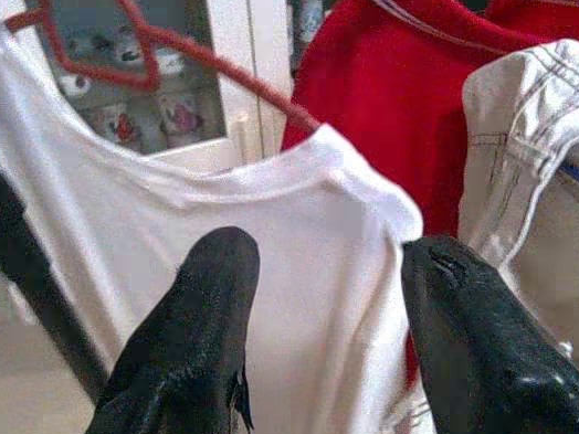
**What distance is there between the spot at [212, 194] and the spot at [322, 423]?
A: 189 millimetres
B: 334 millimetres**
A

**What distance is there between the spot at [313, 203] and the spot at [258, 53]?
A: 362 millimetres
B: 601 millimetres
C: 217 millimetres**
B

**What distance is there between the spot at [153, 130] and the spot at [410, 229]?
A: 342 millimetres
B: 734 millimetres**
B

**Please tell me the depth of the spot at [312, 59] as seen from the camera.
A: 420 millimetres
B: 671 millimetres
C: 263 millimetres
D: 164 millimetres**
A

